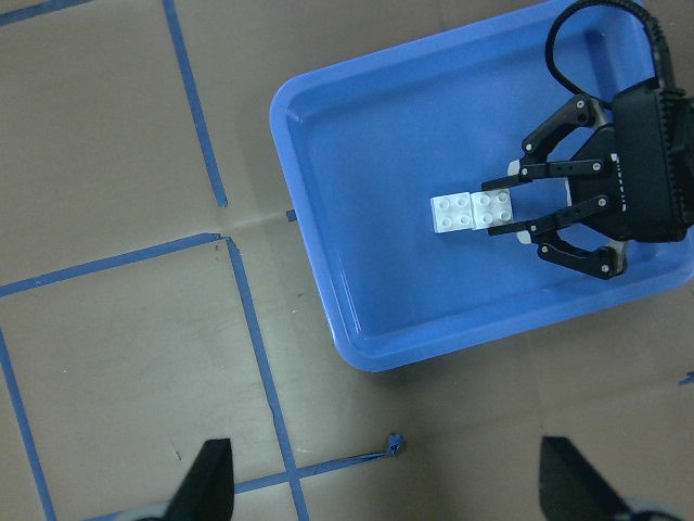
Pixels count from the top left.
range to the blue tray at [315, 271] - 437 millimeters
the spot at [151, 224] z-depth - 470 millimeters
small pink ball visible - No
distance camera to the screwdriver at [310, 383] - Can't see any screwdriver
